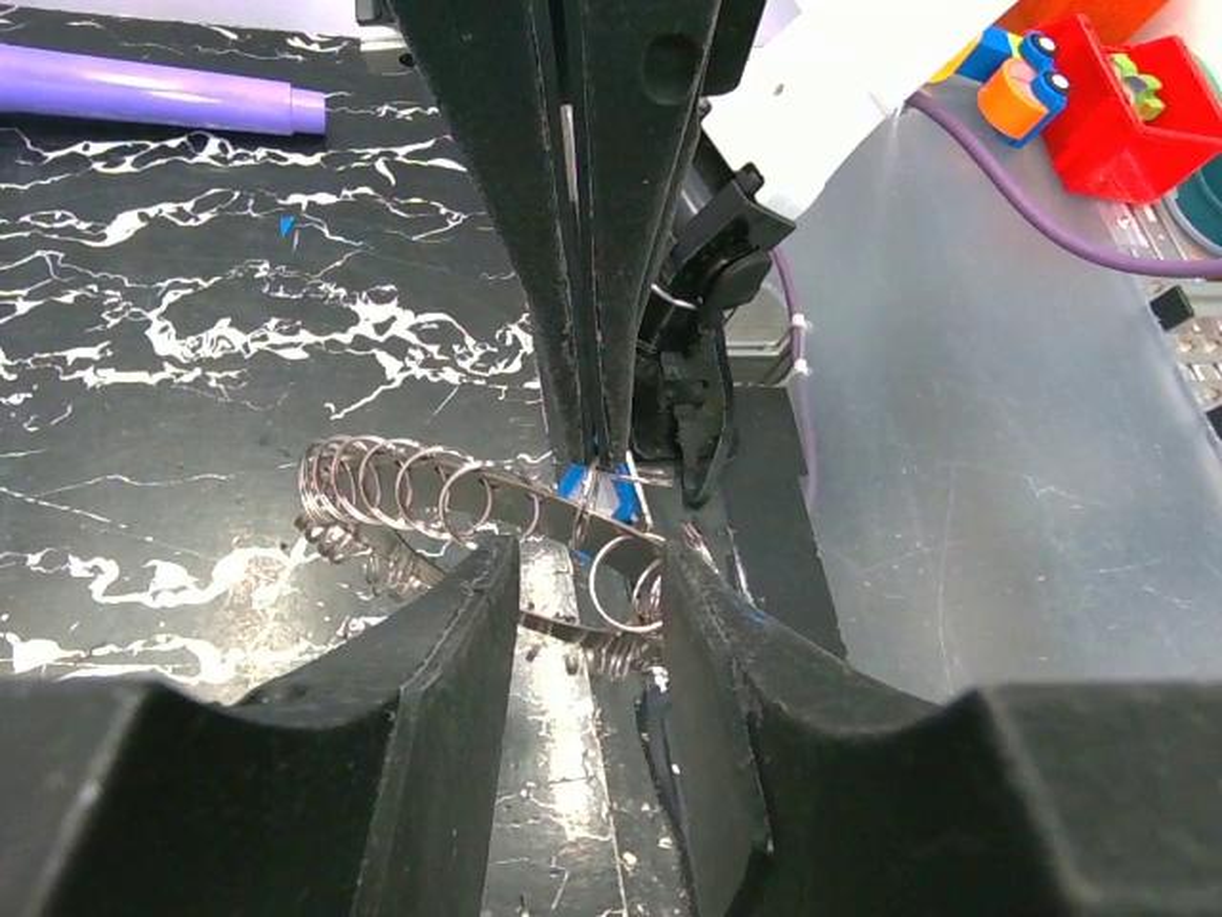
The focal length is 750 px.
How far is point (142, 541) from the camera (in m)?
0.36
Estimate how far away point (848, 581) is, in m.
0.45
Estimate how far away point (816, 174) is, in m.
0.35
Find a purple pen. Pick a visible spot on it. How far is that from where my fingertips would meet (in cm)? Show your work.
Where the fingertips would meet: at (587, 556), depth ≈ 14.9 cm
Purple pen: at (62, 85), depth ≈ 42.5 cm
Forward = object depth - fingertip depth = 42.5 - 14.9 = 27.6 cm
Right of the fingertips ≈ -30.6 cm
Down from the fingertips ≈ -23.6 cm
Distance = √(forward² + right² + down²) = √(27.6² + (-30.6)² + (-23.6)²) = 47.5 cm
